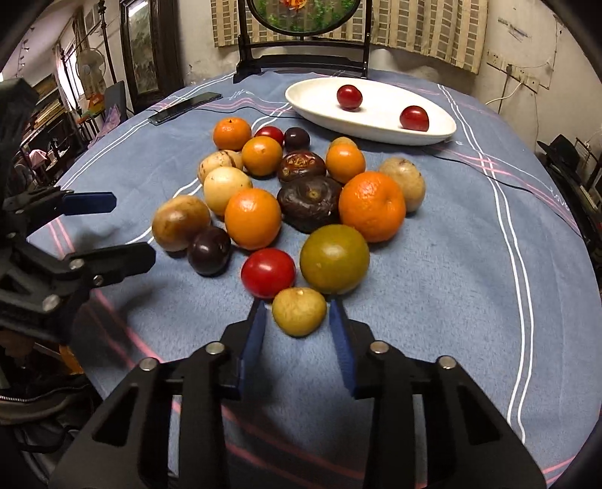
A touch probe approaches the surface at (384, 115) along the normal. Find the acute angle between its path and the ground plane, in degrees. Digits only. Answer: 88
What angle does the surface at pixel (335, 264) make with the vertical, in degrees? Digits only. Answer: 53
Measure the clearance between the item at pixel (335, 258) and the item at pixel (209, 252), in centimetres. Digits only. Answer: 4.6
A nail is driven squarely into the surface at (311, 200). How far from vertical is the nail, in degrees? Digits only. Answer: 8
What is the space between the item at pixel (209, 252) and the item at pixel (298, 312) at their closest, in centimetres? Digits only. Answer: 4.2
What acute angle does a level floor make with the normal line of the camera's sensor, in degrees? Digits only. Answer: 52
